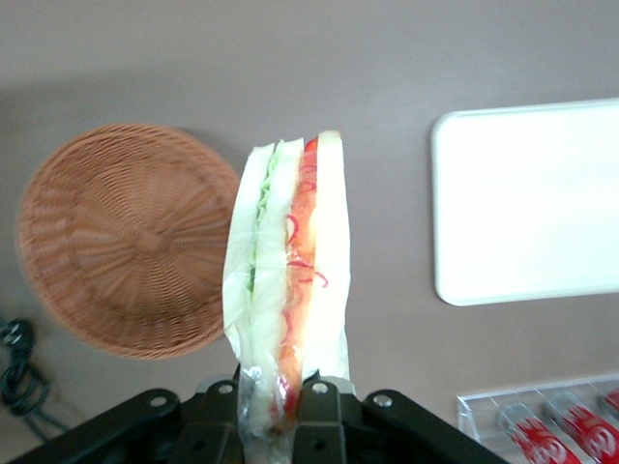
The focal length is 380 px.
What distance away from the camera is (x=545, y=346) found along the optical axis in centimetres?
56.0

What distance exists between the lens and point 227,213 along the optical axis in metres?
0.488

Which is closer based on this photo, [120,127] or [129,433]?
[129,433]

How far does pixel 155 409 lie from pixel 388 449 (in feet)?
0.217

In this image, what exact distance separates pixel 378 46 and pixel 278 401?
1.547 ft

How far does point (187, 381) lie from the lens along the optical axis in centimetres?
55.0

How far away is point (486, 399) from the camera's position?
22.52 inches

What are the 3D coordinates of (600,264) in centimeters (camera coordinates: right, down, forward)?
(41.3, 3.9, 53.5)

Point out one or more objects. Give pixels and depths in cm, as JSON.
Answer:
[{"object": "tray", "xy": [527, 199], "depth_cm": 51.4}, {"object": "basket", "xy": [121, 242], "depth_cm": 49.7}, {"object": "sandwich", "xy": [288, 289], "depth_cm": 13.6}]

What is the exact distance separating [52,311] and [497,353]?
616 mm

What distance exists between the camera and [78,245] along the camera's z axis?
0.495 meters

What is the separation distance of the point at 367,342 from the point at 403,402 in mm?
457

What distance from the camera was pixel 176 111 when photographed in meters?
0.479

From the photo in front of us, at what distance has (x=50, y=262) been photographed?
0.475 meters

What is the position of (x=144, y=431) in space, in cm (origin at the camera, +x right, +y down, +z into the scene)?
(-4.5, 5.2, 9.9)

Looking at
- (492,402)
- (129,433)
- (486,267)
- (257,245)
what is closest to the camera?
(129,433)

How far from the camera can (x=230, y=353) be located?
54.3 centimetres

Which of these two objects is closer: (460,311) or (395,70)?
(395,70)
